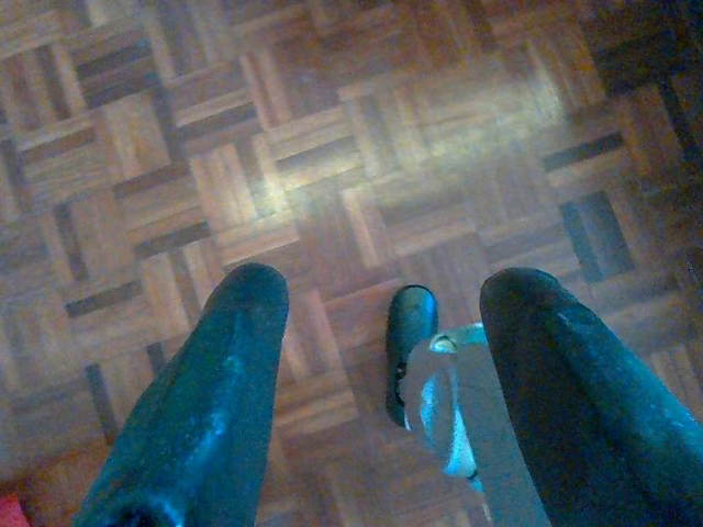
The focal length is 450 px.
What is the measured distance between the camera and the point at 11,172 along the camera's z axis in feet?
2.23

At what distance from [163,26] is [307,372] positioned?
22.65 inches

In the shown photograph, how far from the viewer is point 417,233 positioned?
2.144ft

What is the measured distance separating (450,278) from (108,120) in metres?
0.58

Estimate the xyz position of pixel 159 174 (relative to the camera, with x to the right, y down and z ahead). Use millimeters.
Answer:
(-292, -135, 672)

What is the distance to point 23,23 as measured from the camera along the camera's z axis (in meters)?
0.69

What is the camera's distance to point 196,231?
666mm

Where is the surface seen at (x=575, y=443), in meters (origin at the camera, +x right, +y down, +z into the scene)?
(0.033, 0.027, 0.064)

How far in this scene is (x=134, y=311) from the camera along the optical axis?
666 millimetres

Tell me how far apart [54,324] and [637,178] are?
90.7 cm

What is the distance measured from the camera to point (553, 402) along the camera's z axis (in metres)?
0.07

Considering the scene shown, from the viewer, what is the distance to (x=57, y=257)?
2.207 feet

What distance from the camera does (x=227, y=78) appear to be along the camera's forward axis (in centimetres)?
67.2

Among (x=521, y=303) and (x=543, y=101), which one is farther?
(x=543, y=101)

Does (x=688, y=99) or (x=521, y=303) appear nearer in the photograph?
(x=521, y=303)

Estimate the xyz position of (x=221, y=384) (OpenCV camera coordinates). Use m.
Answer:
(-0.018, 0.017, 0.061)

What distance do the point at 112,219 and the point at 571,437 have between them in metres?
0.73

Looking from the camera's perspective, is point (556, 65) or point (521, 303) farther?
point (556, 65)

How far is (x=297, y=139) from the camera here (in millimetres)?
665

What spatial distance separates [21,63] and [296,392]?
2.186ft

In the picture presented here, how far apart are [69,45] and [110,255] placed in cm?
33.6
